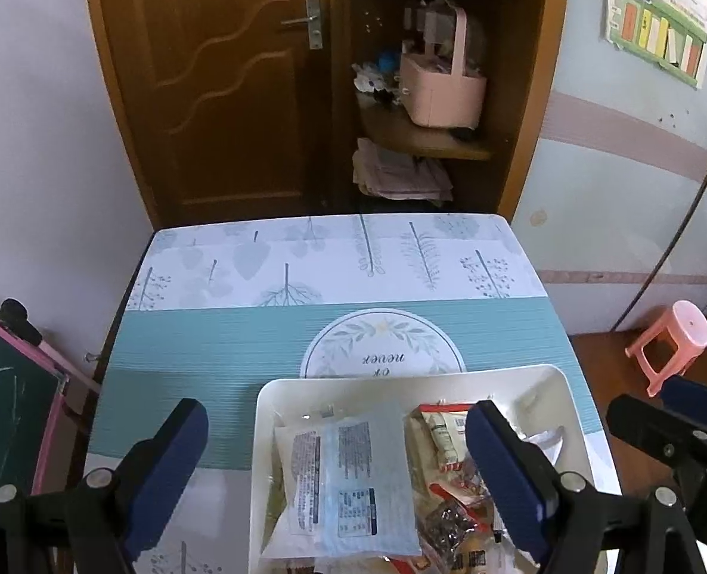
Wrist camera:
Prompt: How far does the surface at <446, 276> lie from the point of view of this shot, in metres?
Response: About 0.549 metres.

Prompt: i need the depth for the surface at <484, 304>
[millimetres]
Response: Somewhere near 514 millimetres.

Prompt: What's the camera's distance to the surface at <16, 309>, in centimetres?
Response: It's roughly 43.4 centimetres from the lens.

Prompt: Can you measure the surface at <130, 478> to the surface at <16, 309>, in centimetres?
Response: Straight line: 64.2 centimetres.

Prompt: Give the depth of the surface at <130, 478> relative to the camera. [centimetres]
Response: Roughly 6.6 centimetres.

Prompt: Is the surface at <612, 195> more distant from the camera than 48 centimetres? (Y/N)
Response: Y

